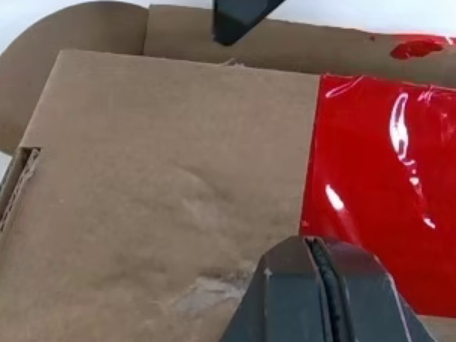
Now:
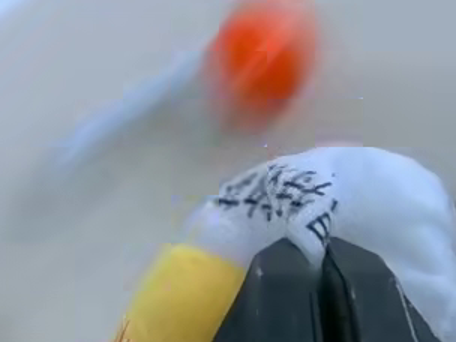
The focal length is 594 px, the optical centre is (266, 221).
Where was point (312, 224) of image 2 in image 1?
moved
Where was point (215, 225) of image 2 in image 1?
moved
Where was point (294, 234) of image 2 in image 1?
moved
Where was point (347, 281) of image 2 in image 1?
on the gripper
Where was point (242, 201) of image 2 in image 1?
moved
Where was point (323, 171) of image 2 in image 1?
moved
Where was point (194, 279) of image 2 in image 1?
moved
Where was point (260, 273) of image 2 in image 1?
on the gripper
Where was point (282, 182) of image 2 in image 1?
moved
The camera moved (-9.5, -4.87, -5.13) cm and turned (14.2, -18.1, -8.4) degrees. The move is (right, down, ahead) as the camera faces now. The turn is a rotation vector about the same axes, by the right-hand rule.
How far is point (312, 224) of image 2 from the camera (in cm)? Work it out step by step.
In image 1: it moved, so can't triangulate
Estimated depth ≈ 9.8 cm
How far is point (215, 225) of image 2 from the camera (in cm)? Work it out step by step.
In image 1: it moved, so can't triangulate
Estimated depth ≈ 11.0 cm
